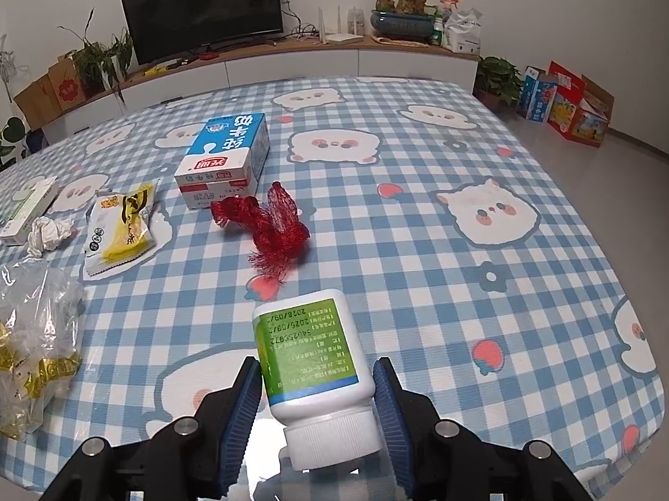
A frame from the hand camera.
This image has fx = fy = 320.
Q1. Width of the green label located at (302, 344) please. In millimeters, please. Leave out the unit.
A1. 33

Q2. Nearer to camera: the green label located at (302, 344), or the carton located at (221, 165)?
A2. green label

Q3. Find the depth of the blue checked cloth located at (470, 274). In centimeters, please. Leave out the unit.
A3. 22

